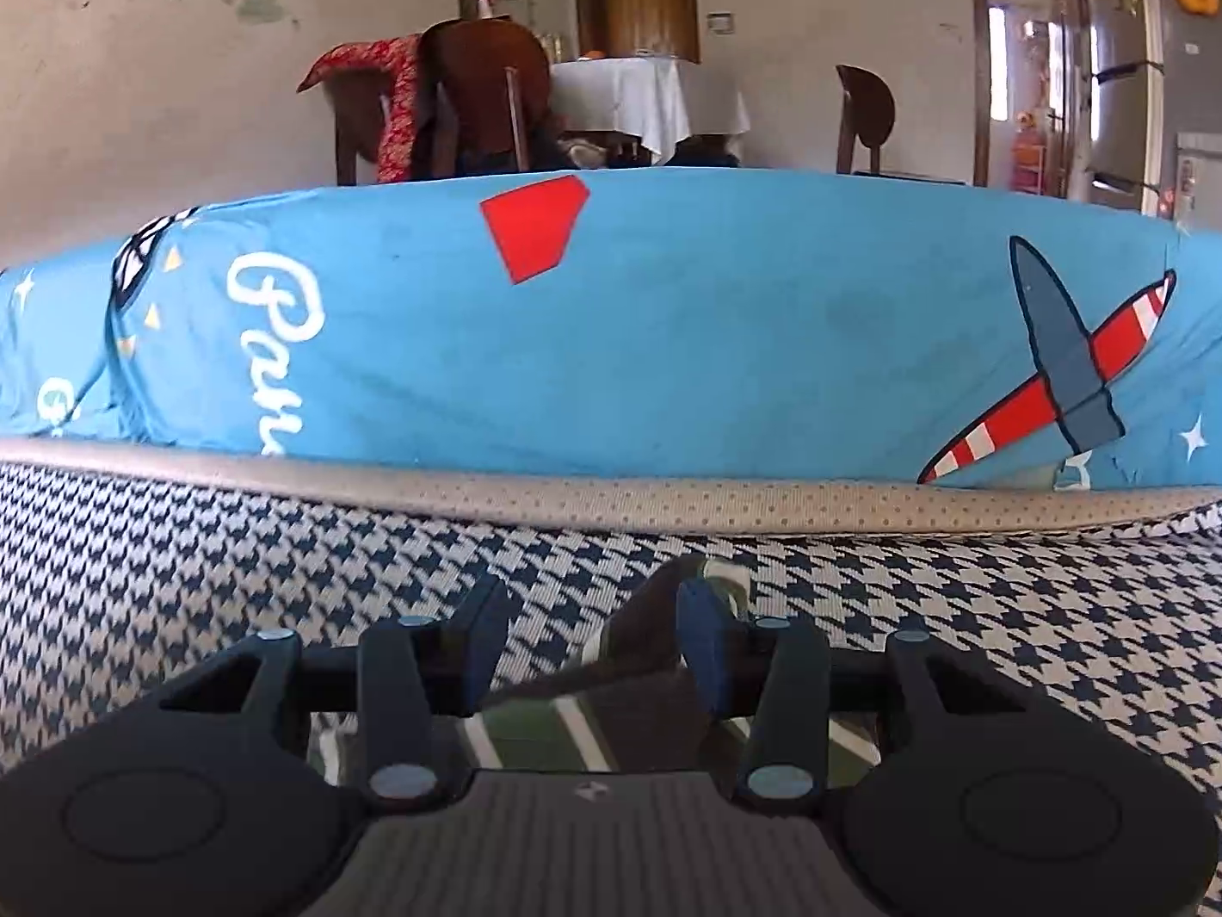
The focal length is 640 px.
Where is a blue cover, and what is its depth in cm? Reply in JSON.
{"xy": [715, 327], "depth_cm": 31.5}
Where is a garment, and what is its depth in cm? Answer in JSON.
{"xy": [586, 723], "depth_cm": 17.1}
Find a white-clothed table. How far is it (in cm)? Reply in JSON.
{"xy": [646, 90], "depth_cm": 156.6}
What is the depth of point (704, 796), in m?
0.053
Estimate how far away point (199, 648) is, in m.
0.249
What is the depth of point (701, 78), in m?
1.753
